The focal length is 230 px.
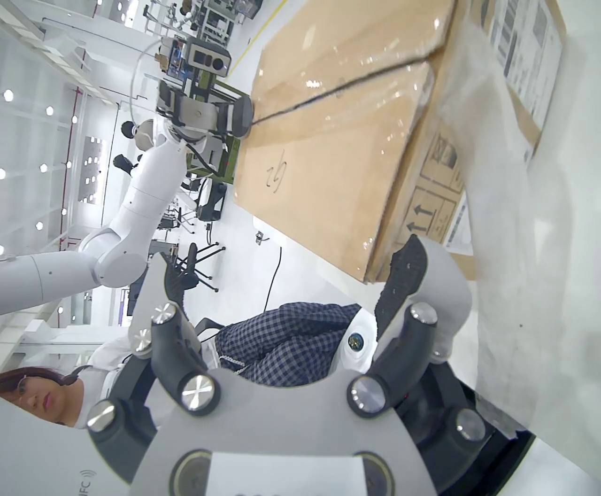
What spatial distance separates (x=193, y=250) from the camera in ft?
9.493

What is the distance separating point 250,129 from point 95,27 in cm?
591.1

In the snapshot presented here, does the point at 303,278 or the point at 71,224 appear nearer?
the point at 303,278

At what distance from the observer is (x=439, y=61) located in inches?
3.90

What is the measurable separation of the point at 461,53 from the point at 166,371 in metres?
0.178

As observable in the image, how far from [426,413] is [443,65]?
144 mm

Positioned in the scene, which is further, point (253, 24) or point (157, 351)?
point (253, 24)

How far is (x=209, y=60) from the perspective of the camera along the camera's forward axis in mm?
338

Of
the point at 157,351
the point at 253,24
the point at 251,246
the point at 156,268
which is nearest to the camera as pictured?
the point at 157,351

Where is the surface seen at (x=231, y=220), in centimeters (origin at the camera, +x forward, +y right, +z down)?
(280.1, -76.1, -20.7)

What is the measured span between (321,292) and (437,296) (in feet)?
4.126

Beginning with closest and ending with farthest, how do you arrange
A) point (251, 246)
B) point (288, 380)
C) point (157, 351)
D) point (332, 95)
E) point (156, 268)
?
point (157, 351), point (156, 268), point (332, 95), point (288, 380), point (251, 246)

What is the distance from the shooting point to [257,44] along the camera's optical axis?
280.2cm

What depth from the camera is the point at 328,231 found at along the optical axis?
0.159 metres

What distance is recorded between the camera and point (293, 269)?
1555mm

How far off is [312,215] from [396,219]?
72mm

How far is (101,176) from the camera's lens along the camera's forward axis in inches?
198.41

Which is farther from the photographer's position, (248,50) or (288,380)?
(248,50)

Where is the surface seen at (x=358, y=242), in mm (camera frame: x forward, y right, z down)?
(133, 39, 3)

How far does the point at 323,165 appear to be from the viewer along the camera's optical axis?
0.556 ft

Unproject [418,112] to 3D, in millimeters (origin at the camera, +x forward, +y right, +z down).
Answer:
(107, 63, -62)

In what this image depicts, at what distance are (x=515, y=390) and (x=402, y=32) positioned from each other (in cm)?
28.6

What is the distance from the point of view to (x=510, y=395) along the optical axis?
173 mm
